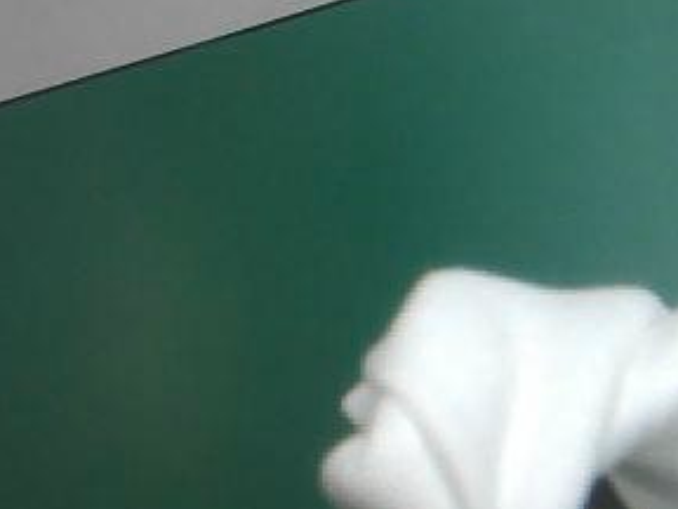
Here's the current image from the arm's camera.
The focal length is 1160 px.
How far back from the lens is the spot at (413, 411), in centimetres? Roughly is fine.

10 cm.

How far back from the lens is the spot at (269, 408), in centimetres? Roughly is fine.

39 cm.

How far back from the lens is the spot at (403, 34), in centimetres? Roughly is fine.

43 cm.

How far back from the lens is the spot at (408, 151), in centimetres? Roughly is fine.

41 cm.

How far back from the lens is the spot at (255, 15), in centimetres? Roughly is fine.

146 cm.

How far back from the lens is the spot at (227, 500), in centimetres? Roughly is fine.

39 cm.

